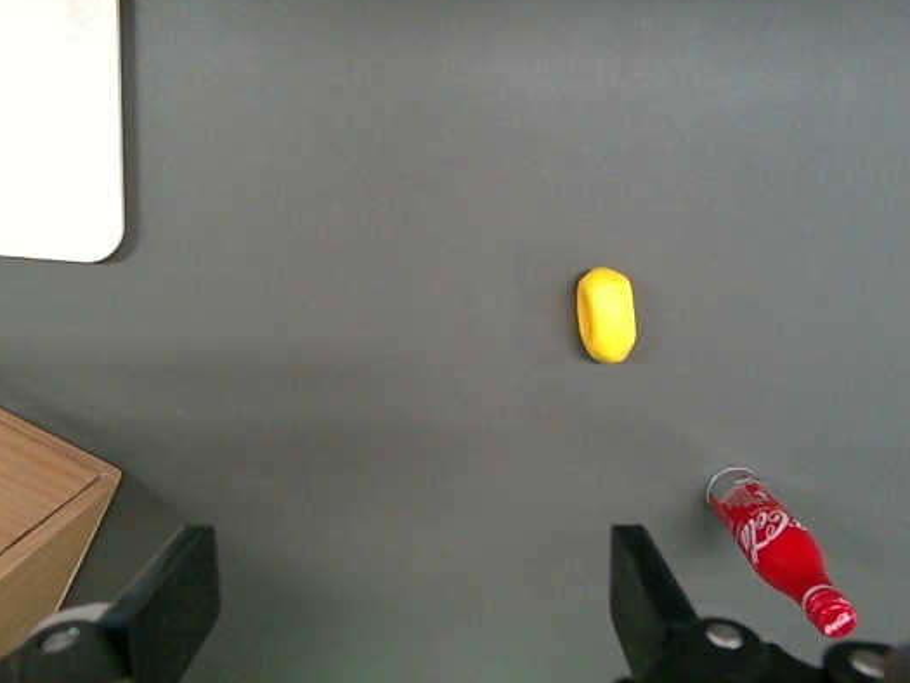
Q1. need width of the coke bottle at (x=780, y=550)
Use metres. Leave out the unit.
A1. 0.048

Q2. The coke bottle at (x=780, y=550) — depth? Use metres. Leave out the unit.
A2. 0.499

